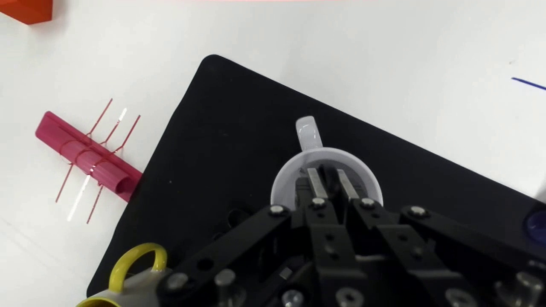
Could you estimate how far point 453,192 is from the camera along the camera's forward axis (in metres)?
0.320

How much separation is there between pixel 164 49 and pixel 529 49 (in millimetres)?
424

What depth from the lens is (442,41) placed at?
13.25 inches

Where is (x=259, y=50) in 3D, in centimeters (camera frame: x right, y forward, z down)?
(-1.7, 39.0, -13.0)

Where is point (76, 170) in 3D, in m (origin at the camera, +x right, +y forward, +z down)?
(-0.278, 0.439, 0.023)

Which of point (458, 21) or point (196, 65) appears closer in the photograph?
point (458, 21)

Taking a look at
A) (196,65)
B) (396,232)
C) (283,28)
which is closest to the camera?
(396,232)

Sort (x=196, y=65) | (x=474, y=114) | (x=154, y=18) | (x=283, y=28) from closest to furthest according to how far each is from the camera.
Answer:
(x=474, y=114) → (x=283, y=28) → (x=196, y=65) → (x=154, y=18)

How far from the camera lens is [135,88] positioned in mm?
430

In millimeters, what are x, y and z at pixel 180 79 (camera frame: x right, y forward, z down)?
(-124, 414, -100)

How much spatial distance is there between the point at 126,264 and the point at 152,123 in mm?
185

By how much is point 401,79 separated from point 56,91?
48.2 centimetres

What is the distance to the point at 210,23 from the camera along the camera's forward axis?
1.356ft

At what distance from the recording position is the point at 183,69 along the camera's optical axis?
41.5cm

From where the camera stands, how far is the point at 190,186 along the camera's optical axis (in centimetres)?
39.0

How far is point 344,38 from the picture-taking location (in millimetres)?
364

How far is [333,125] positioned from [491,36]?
7.30 inches

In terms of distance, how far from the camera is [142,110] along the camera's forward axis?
423 mm

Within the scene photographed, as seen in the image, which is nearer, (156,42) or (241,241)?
(241,241)

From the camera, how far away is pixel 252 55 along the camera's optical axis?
0.392 metres

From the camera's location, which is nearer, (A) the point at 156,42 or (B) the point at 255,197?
(B) the point at 255,197

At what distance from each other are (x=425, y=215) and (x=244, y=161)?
0.271 meters

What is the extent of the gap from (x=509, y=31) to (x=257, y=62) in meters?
0.273
